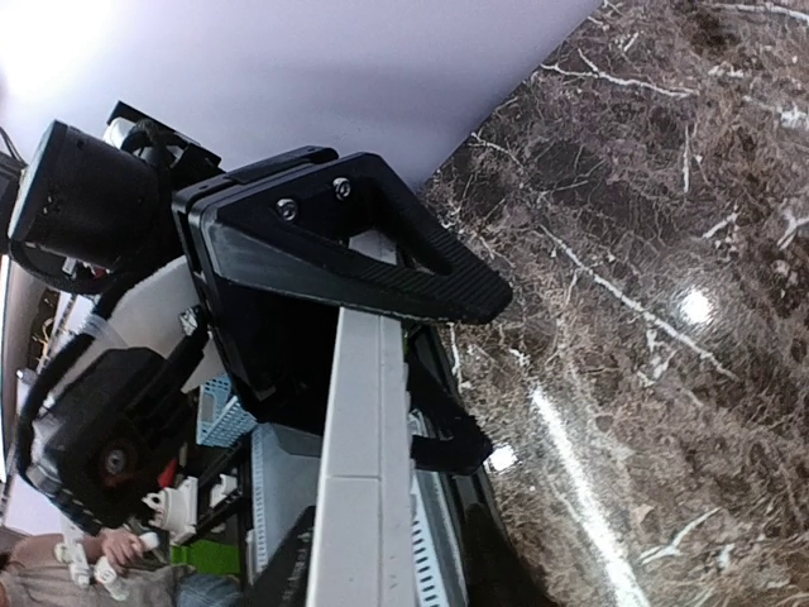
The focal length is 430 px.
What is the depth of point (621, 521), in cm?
28.1
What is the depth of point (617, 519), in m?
0.285
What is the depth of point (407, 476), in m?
0.070
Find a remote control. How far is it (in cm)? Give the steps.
Pixel: (360, 431)
Opposite edges: (321, 457), (408, 457)
Size in pixels = 408 - 321 = 87 px
True size ≈ 1.5 cm
Depth = focal length × true size / size in pixels = 430 × 1.5 / 87 = 7.4 cm
